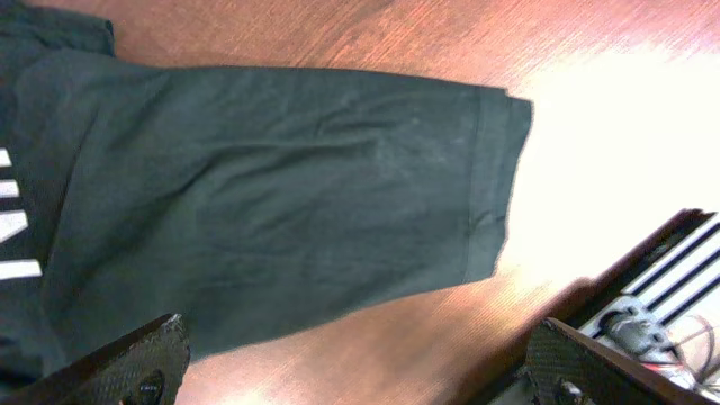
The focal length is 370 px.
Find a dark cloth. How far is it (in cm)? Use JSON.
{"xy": [255, 198], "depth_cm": 33.5}
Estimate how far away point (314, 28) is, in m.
0.314
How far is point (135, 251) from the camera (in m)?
0.347
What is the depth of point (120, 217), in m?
0.345
